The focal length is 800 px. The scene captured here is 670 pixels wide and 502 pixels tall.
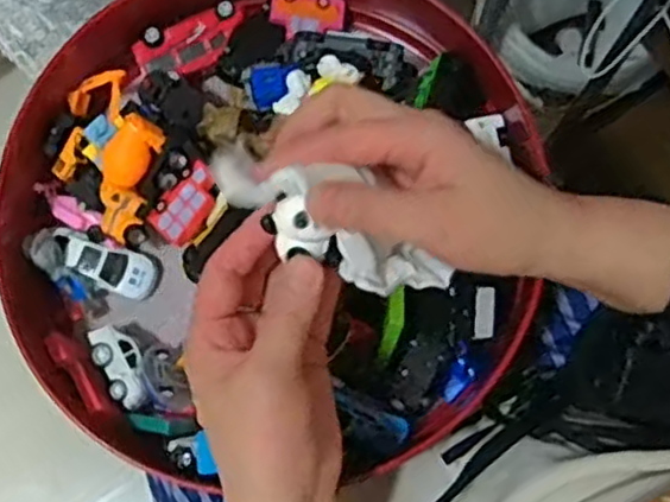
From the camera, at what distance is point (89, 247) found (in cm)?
50.4

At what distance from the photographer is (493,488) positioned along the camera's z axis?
401mm

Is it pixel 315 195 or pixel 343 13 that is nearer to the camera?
pixel 315 195

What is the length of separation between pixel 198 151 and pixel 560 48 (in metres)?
0.83

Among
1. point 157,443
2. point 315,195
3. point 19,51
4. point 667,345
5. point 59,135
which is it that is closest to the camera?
point 315,195

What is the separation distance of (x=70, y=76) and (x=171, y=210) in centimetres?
12.3

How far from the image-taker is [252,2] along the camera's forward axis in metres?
0.53

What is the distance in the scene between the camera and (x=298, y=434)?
13.80 inches

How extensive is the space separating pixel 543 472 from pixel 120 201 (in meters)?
0.28

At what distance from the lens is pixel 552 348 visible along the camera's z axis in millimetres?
500

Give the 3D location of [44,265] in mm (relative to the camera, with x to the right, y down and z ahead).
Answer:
(-179, 9, 490)

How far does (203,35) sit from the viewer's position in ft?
1.70

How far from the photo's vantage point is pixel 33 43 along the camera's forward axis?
25.93 inches

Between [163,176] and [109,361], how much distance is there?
11.6 centimetres

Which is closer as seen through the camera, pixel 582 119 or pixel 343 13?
pixel 343 13

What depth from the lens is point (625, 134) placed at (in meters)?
1.09

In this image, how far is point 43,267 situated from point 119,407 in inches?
3.90

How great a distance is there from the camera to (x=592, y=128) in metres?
1.11

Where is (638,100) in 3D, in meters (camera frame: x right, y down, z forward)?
(0.400, -0.199, 1.057)

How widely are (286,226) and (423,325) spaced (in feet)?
0.51

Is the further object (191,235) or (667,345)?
(191,235)

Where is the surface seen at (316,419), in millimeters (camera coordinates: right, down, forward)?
(-9, 78, 370)

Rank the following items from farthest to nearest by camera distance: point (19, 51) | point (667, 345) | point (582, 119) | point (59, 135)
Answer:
1. point (582, 119)
2. point (19, 51)
3. point (59, 135)
4. point (667, 345)
